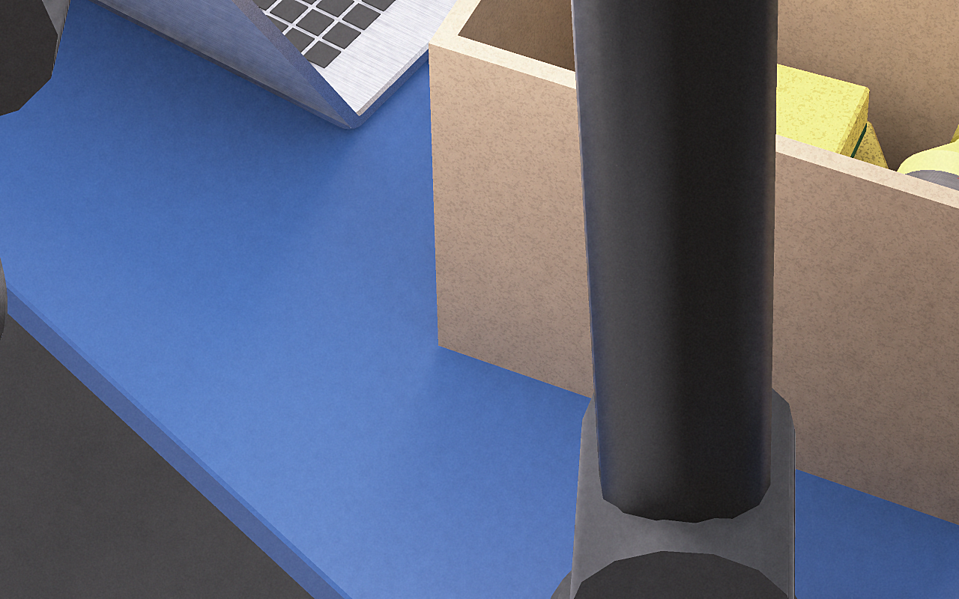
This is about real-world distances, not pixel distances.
How far is the point at <554, 213> located from the point at <733, 392>?
Answer: 0.25 metres
How far is the point at <578, 341> to the point at <505, 332>?
Answer: 0.04 metres
The point at <543, 347> is it farther from camera than the point at <733, 392>?
Answer: yes
How far is the point at <578, 341> from where the picture was taken?
Answer: 1.42 metres
how far is it the point at <539, 19> to the point at <543, 347>
Answer: 0.17 metres
What is the distance between the camera and the point at <554, 213>?
Answer: 1.36 metres
